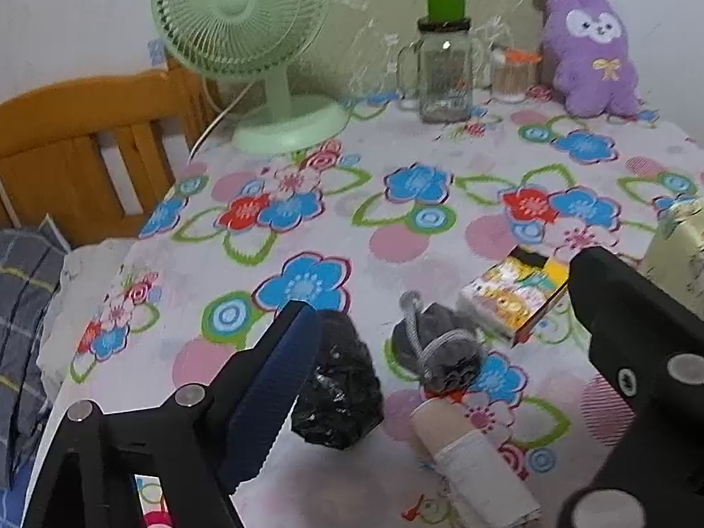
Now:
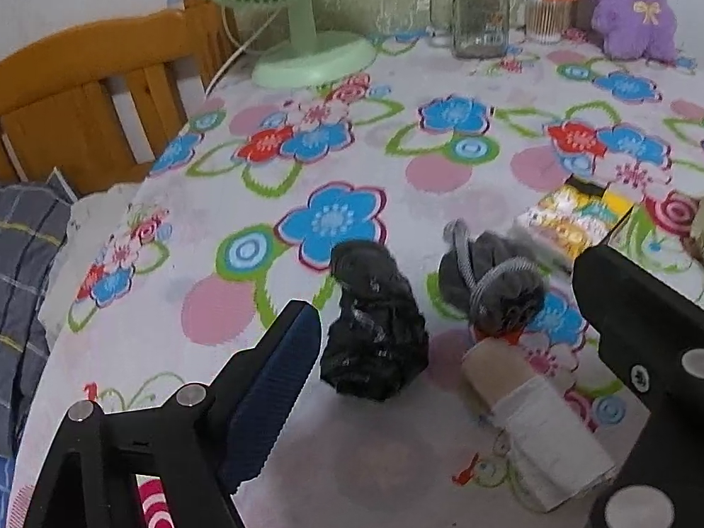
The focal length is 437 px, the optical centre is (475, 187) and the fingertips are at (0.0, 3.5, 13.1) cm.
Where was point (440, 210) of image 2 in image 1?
[399, 279]
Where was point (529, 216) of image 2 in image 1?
[473, 287]
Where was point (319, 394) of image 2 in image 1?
[290, 442]
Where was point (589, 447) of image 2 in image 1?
[518, 492]
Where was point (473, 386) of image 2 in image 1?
[420, 438]
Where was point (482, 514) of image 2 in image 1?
out of view
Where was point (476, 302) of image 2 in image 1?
[422, 367]
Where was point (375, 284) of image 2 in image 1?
[335, 352]
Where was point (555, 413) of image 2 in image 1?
[490, 462]
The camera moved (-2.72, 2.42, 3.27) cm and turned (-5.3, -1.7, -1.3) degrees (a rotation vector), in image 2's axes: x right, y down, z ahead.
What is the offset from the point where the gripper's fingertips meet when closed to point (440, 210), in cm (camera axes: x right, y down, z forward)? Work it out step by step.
In image 1: (399, 279)
Lens distortion: too large to triangulate
Estimated depth ≈ 31.6 cm
Right of the camera = (x − centre x) × depth / focal length = (440 − 475) × 31.6 / 437 = -2.5 cm
Down from the camera = (y − centre y) × depth / focal length = (210 − 187) × 31.6 / 437 = 1.7 cm
From the fingertips = (right, down, depth) − fingertips = (-2.5, 1.7, 31.6) − (0.0, 3.5, 13.1) = (-2.5, -1.8, 18.5) cm
Between the fingers? no
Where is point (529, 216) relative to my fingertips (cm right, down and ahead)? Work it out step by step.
In image 1: (473, 287)
Lens distortion: small
With the camera's turn undone = (473, 287) rotated by (5.3, 1.7, 1.3) degrees = (484, 245)
Parallax in x = 484 − 529 = -45 px
Pixels from centre = 484 − 475 = 9 px
Depth = (focal length × move right − pixels from centre × move ahead) / parallax = (437 × (-2.72) − 9 × 3.27) / (-45) = (-1188.64 − 29.43) / (-45) = -1218.07 / (-45) = 27.1 cm
Right of the camera = (x − centre x) × depth / focal length = (529 − 475) × 27.1 / 437 = 3.3 cm
Down from the camera = (y − centre y) × depth / focal length = (216 − 187) × 27.1 / 437 = 1.8 cm
From the fingertips = (right, down, depth) − fingertips = (3.3, 1.8, 27.1) − (0.0, 3.5, 13.1) = (3.3, -1.7, 14.0) cm
Between the fingers? no
